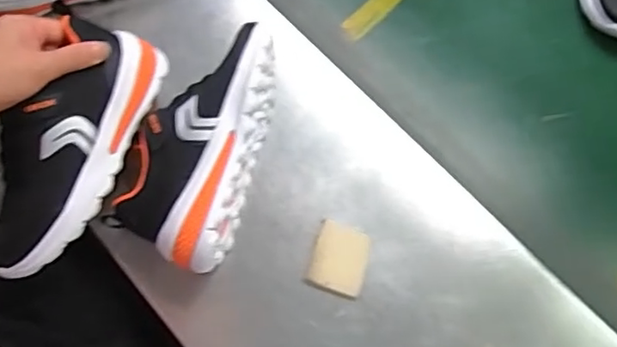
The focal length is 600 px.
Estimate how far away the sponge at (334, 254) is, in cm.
51.8
